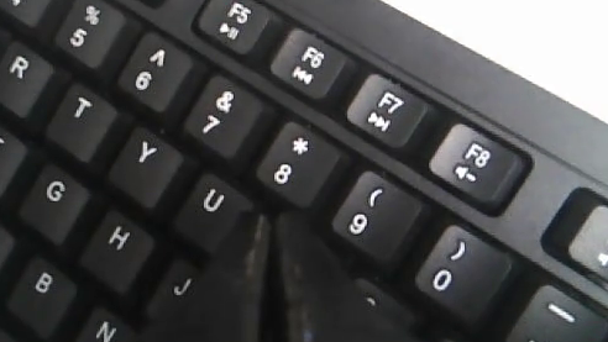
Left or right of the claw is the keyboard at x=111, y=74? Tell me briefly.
Left.
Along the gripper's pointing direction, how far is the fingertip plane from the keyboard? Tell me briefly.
Something like 3.5 cm.
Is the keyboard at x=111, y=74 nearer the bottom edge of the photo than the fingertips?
No.
